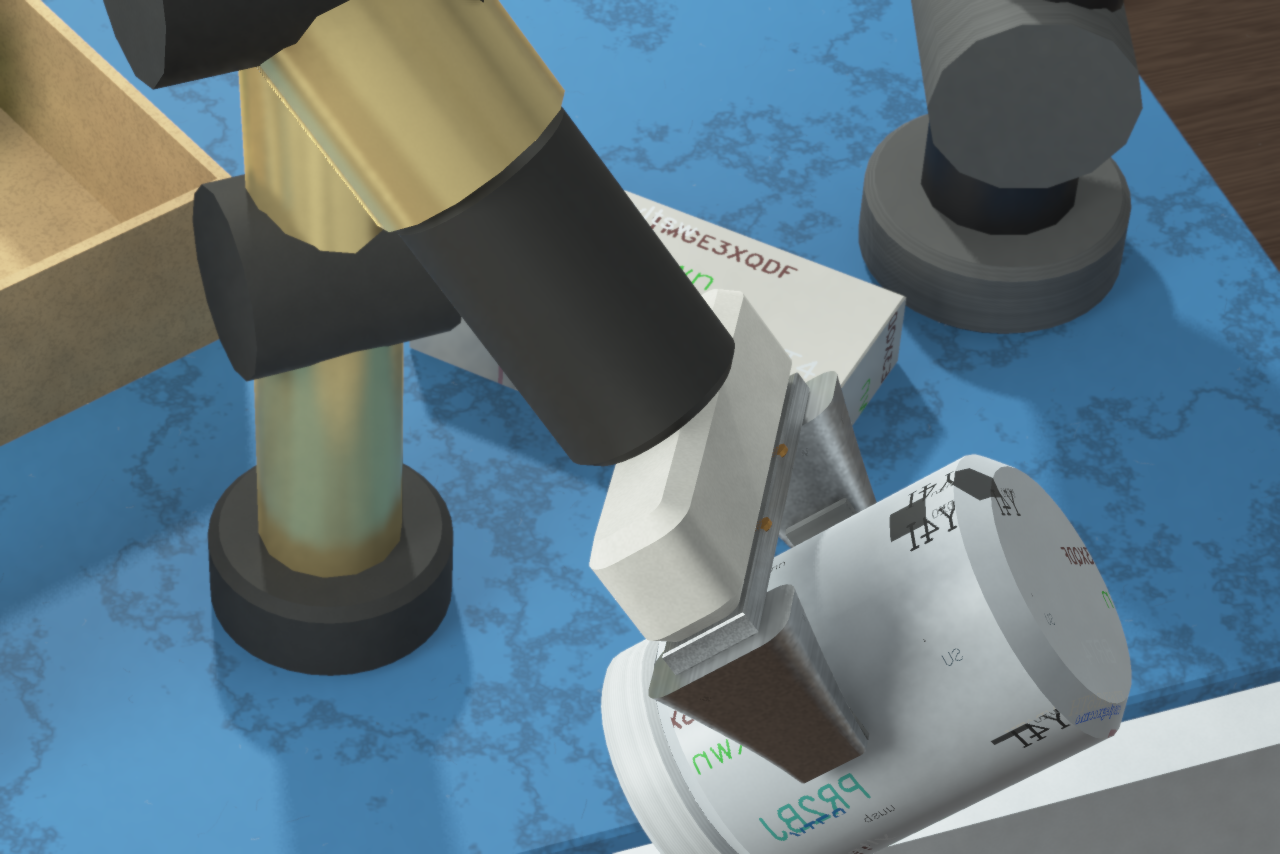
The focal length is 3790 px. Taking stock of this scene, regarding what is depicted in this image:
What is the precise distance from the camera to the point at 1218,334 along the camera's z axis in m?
1.475

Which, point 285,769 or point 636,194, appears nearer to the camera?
point 285,769

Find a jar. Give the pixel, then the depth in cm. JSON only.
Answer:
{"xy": [921, 659], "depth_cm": 83.6}

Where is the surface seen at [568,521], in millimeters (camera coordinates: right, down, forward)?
(-26, 35, 1386)

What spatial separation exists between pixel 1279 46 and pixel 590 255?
2.157 metres

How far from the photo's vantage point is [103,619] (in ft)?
4.399

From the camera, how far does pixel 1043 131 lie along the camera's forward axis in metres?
1.405

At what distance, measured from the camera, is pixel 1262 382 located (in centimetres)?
145.7

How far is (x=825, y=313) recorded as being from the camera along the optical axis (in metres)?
1.422

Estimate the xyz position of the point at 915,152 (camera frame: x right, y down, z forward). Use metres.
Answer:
(0.108, -0.108, 1.490)

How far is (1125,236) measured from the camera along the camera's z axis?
147.6 centimetres

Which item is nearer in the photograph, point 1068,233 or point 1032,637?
point 1032,637

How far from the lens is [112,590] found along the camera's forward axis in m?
1.351

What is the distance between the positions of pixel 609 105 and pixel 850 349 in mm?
202

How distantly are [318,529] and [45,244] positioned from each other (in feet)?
0.789

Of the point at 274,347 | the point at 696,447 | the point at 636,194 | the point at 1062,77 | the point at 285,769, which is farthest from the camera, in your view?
the point at 636,194

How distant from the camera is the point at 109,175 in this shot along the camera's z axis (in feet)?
4.839

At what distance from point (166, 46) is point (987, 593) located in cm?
21.4
